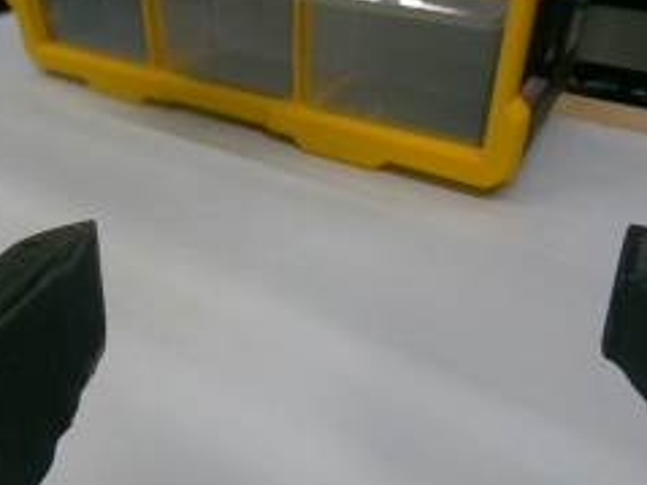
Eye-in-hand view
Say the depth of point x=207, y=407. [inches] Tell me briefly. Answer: I'd say 8.5in.
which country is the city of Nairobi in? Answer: Nairobi is in Kenya.
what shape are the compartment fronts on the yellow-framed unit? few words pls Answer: Roughly rectangular
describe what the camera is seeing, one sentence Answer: Two dark gripper fingers are open over a bare white surface, with a yellow-framed unit of clear-fronted compartments at the top of the view.
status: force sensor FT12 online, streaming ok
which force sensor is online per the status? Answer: The force sensor online is FT12.
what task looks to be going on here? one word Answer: Reaching
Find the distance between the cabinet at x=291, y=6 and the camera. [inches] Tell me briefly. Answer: I'd say 13.2in.
